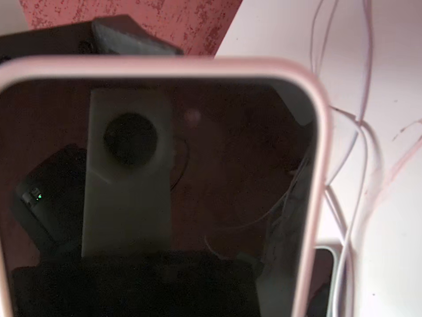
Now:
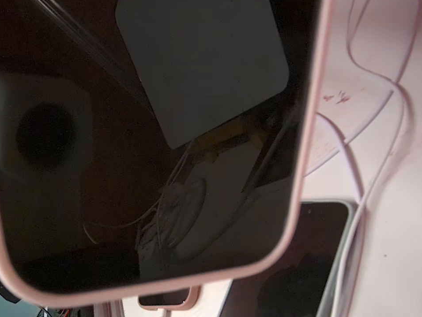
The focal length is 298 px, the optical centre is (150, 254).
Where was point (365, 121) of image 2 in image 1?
[340, 161]
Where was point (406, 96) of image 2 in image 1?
[371, 132]
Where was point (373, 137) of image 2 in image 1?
[348, 176]
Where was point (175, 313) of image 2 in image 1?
out of view
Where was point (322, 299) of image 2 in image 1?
out of view
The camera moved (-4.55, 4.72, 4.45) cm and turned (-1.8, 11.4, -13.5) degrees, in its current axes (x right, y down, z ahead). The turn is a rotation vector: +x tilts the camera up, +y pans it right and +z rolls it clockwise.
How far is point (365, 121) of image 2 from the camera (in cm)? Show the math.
Same point in image 1: (340, 161)
Lens distortion: small, but non-square pixels can throw off triangulation
Estimated depth ≈ 22.7 cm
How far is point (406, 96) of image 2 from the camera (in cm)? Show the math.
Same point in image 1: (371, 132)
Lens distortion: small, but non-square pixels can throw off triangulation
Estimated depth ≈ 21.3 cm
